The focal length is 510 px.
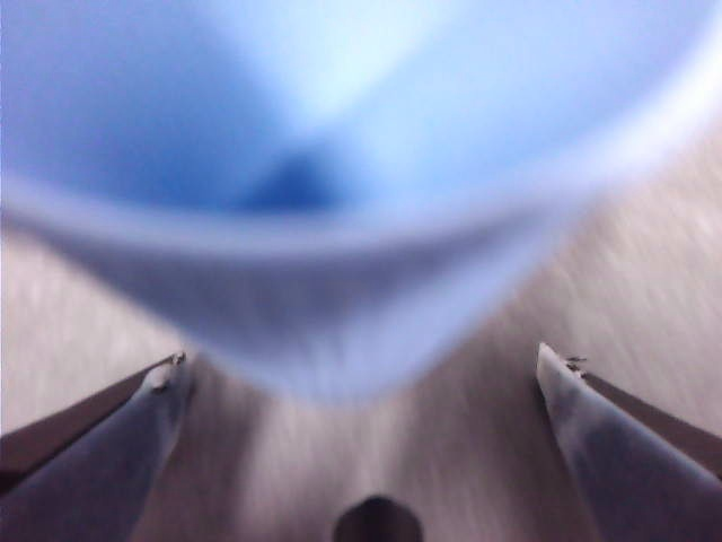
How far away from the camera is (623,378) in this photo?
13.6 centimetres

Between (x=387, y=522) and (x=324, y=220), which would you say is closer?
(x=387, y=522)

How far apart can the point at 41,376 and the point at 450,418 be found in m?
0.104

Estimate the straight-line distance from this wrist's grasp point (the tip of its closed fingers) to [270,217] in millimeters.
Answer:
50

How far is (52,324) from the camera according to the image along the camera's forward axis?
0.450ft

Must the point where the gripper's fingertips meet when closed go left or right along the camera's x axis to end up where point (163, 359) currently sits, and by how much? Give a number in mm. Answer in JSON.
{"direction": "left", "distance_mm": 51}

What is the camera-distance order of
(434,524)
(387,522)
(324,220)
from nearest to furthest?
(387,522) → (434,524) → (324,220)

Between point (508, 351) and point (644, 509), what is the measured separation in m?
0.085

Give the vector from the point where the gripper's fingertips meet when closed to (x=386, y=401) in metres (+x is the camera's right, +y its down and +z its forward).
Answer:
(0.004, 0.008, -0.003)

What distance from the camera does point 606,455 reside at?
0.094 m

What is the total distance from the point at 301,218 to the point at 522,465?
0.290 feet

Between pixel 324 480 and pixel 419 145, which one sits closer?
pixel 324 480

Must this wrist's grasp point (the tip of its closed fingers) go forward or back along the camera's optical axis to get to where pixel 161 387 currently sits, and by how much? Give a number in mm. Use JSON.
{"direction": "back", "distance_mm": 24}

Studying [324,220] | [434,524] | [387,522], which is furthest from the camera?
[324,220]

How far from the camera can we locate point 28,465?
0.070m

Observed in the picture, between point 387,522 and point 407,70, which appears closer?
point 387,522

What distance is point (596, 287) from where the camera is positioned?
0.483 feet

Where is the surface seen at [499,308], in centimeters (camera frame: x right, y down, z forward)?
(3.6, 1.1, 14.3)

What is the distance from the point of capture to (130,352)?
134mm

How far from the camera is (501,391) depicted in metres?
0.133

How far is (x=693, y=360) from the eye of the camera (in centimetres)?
13.9

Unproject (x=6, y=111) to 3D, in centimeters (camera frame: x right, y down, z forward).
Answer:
(-8.8, -3.8, 12.3)

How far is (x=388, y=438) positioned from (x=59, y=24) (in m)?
0.129

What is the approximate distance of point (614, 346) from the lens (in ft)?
0.459

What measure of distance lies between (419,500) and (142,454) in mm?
62

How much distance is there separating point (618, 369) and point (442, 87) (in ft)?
0.308

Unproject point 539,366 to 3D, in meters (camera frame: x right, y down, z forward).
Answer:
(0.044, 0.025, 0.132)
